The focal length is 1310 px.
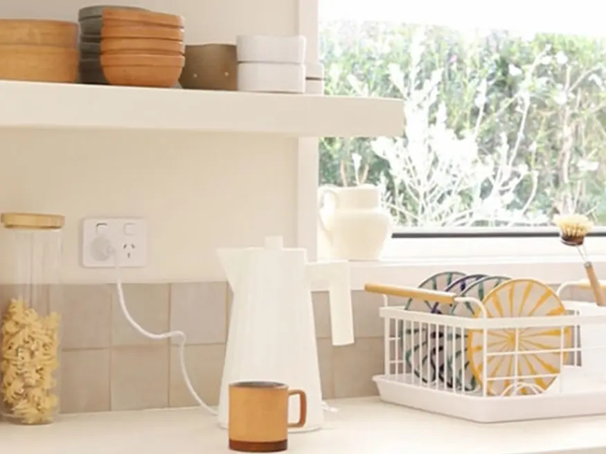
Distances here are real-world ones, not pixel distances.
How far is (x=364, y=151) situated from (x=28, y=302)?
904 millimetres

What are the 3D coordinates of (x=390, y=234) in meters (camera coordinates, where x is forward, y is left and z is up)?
(2.70, -0.18, -0.01)

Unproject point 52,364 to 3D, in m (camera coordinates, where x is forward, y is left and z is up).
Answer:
(2.21, 0.42, -0.23)

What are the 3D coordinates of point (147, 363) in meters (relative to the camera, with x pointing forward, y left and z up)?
(2.41, 0.29, -0.25)

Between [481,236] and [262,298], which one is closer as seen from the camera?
[262,298]

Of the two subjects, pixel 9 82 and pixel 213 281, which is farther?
pixel 213 281

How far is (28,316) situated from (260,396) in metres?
0.47

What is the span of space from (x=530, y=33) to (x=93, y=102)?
1.31 meters

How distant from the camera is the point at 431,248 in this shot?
2863mm

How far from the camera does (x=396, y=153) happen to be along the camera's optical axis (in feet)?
9.45

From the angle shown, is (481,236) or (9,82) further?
(481,236)

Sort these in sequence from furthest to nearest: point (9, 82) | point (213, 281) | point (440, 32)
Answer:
point (440, 32)
point (213, 281)
point (9, 82)

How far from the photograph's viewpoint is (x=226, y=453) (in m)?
1.97

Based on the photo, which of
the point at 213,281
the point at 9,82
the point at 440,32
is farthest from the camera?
the point at 440,32

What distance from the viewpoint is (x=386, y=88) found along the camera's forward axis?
2.88m

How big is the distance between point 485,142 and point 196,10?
2.78ft

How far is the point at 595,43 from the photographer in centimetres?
311

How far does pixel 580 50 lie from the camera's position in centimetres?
310

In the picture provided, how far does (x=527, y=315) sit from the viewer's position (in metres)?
2.40

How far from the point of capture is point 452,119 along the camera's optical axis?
116 inches

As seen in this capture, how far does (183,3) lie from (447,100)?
0.75m

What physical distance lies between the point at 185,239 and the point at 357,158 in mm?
526

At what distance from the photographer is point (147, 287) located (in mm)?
2402
